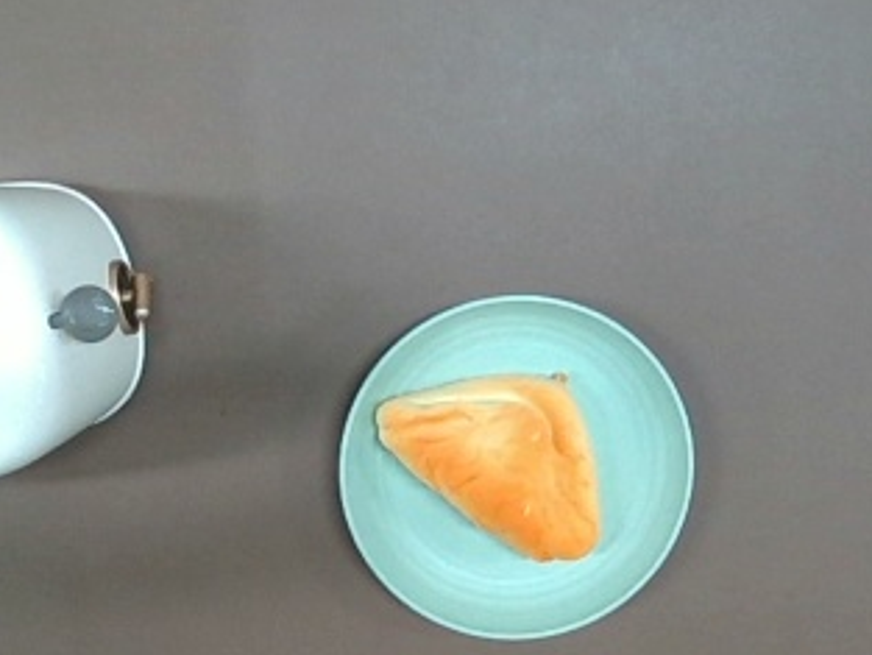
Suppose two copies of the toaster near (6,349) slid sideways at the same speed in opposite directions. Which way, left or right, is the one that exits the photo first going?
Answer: left
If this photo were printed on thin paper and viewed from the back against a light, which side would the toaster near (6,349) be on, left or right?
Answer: right
